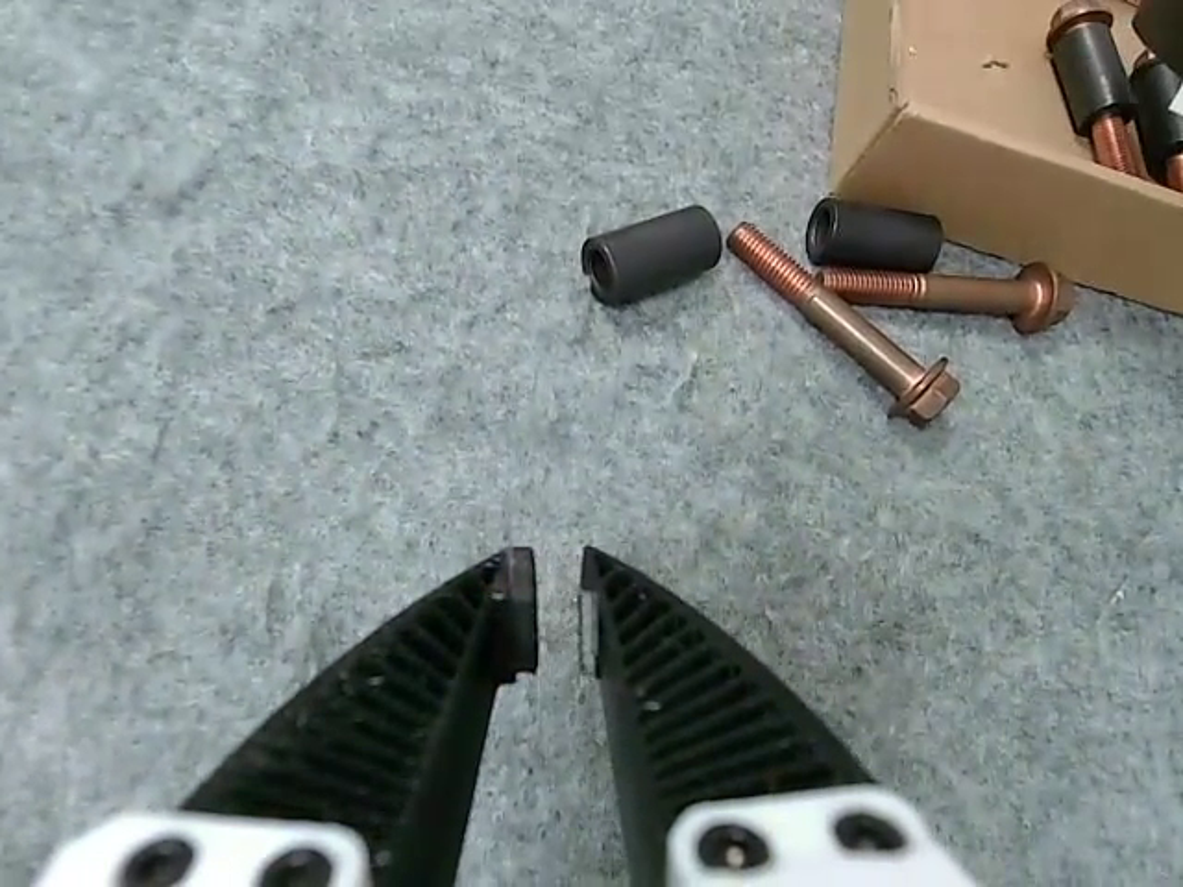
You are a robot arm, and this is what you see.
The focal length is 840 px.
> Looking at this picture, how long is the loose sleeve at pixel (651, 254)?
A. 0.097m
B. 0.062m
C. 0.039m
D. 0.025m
C
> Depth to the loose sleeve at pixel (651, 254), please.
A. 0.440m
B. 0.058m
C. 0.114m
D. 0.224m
D
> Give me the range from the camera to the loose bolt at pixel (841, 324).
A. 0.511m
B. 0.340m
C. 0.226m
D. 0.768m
C
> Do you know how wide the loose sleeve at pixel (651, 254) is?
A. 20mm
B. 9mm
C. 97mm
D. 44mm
A
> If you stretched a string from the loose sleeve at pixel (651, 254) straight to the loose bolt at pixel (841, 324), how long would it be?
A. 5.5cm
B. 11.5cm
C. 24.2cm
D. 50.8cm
A
